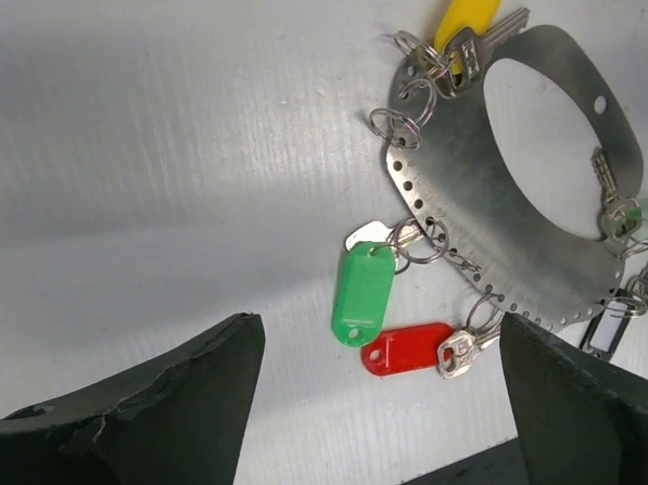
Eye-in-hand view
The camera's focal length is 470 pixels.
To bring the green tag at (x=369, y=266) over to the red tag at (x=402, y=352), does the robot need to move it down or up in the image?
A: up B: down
B

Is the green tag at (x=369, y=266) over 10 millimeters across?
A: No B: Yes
B

